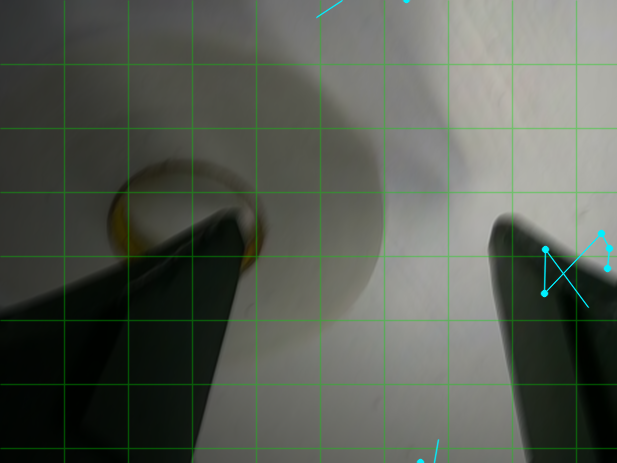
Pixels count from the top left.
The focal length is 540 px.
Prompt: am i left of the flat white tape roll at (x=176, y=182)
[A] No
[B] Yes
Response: [A]

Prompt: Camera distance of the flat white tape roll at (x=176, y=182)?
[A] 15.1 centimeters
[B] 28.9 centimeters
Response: [A]

